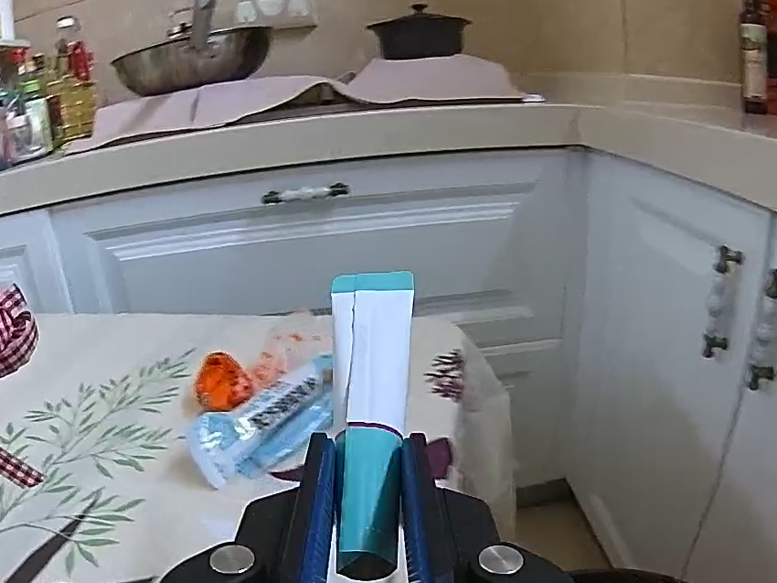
What's the flat white tube's width (millimeters)? Roughly is fine. Leave out the unit.
16
Tell me the distance between the orange wrapper near (x=224, y=380) and the flat white tube near (x=373, y=352). Give it in millimeters. Roughly is fine. Leave out the unit.
269
